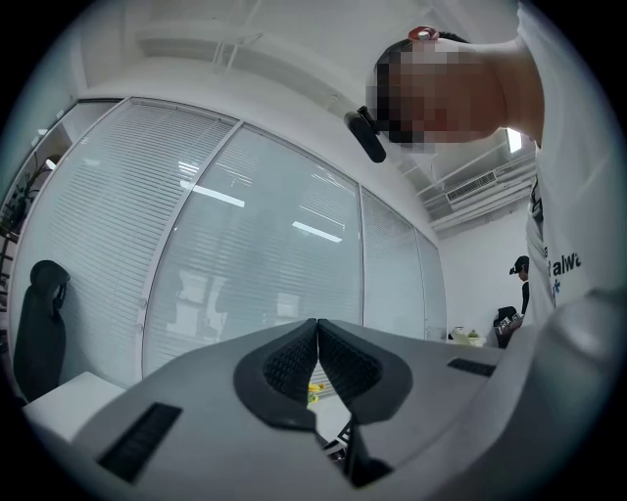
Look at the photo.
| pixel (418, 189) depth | 220 centimeters |
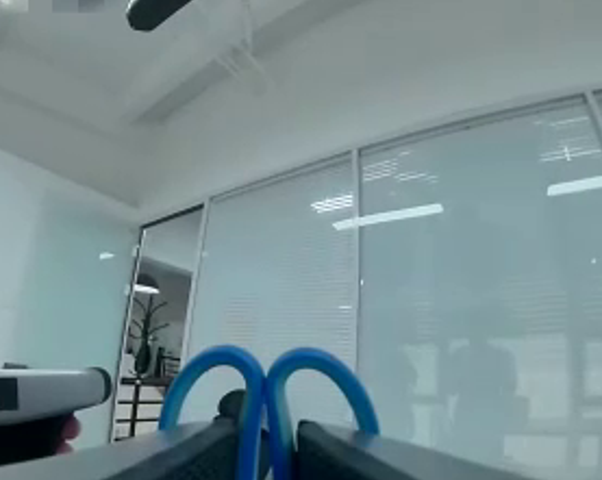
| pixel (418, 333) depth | 119 centimeters |
